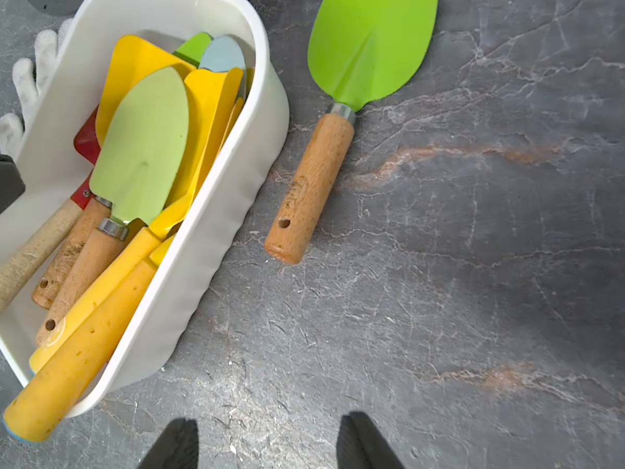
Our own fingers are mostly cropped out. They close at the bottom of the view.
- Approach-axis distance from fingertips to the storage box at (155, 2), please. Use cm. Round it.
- The storage box at (155, 2): 21 centimetres.
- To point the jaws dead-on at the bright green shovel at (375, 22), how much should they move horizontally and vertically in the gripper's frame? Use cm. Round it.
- You'd move 6 centimetres right and 10 centimetres up.
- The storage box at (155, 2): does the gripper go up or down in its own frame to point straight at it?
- The gripper should go up.
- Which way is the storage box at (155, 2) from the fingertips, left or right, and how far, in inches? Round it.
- Estimate: 3 inches left.
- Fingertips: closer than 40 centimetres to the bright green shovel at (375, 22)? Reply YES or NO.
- YES
